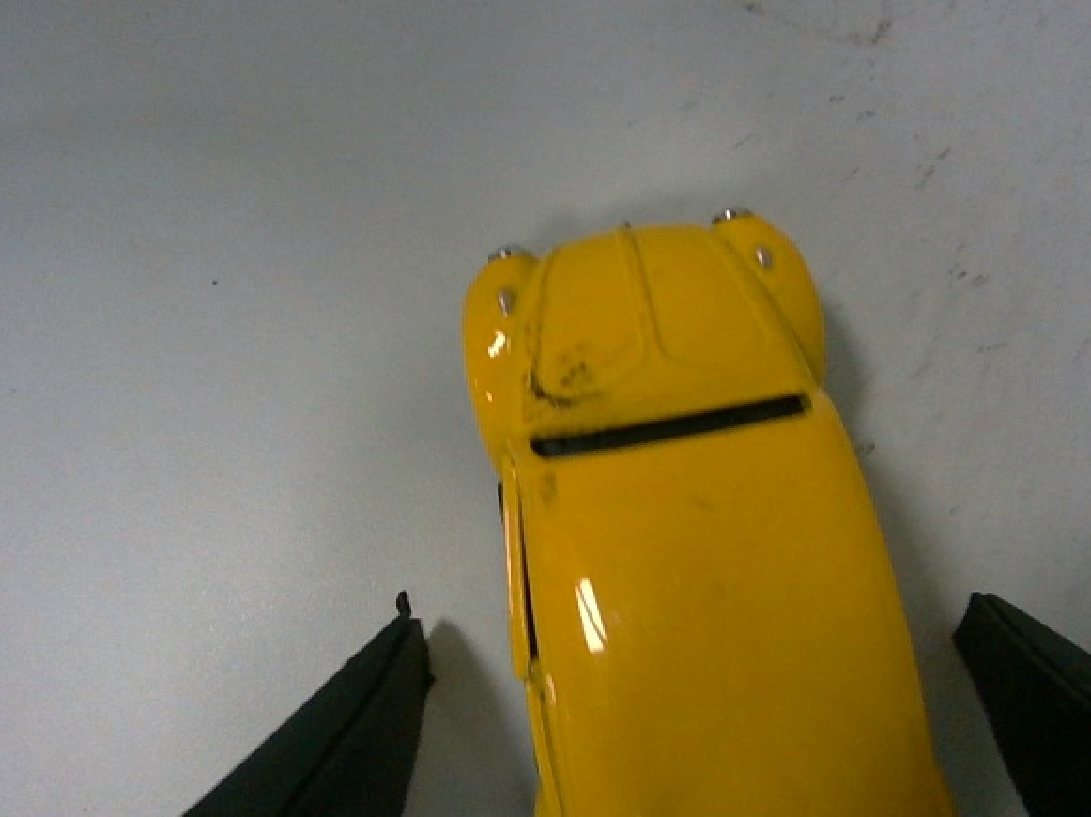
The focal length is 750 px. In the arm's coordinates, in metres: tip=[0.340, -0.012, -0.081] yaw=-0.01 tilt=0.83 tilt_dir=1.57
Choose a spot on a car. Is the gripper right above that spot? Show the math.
Car: at (695, 601)
Where the gripper would land: (660, 627)
Error right in the image ~ 0.002 m
Error up in the image ~ 0.000 m
Image right, in the arm's axes = (cos(yaw), sin(yaw)) = (cos(-0.01), sin(-0.01)) = (1.000, -0.010)
Image up, in the arm's axes = (-sin(yaw), cos(yaw)) = (0.010, 1.000)
Move = error right * image right + error up * image up = 0.002 * (1.000, -0.010) + 0.000 * (0.010, 1.000) = (0.002, 0.000) m
Goal = tip + move = (0.340, -0.012) + (0.002, 0.000) = (0.342, -0.012) m
Length of the move = sqrt(0.002**2 + 0.000**2) = 0.002 m
Lined up (within 0.02 m)? 0.002 < 0.02, so yes
